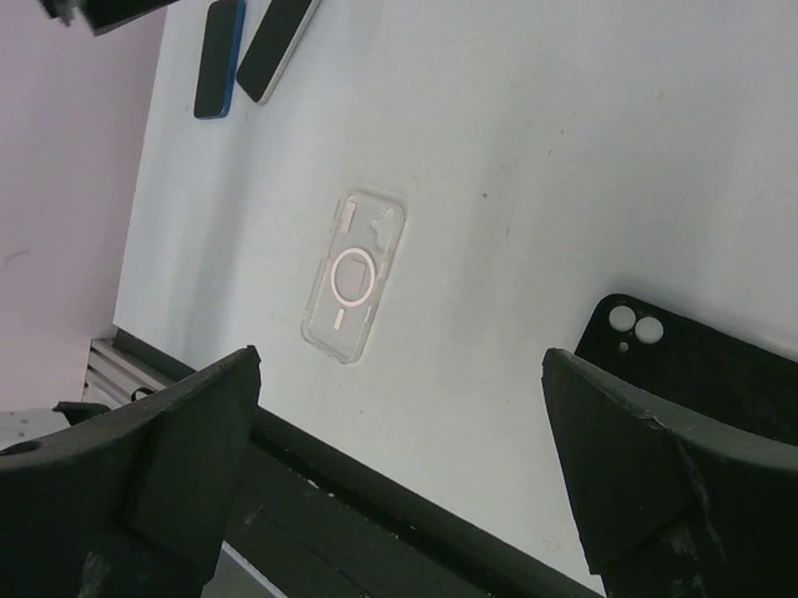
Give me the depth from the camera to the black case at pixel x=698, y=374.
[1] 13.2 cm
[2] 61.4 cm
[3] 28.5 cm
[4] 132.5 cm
3

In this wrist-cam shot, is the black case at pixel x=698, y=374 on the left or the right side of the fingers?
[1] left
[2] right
2

